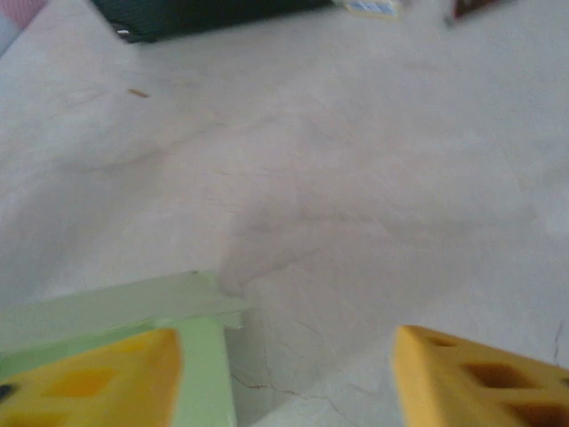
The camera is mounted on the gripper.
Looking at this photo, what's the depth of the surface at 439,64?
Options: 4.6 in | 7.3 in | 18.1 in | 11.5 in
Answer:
11.5 in
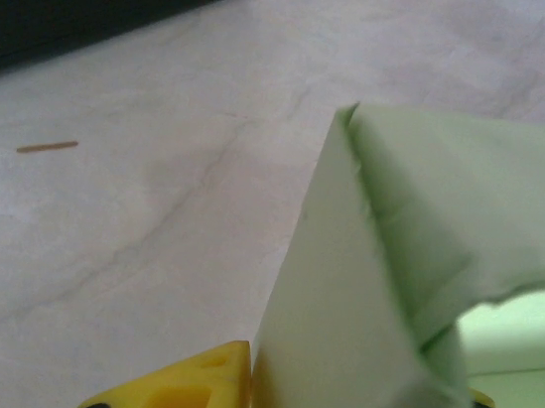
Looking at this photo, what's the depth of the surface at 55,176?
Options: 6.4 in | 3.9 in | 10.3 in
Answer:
10.3 in
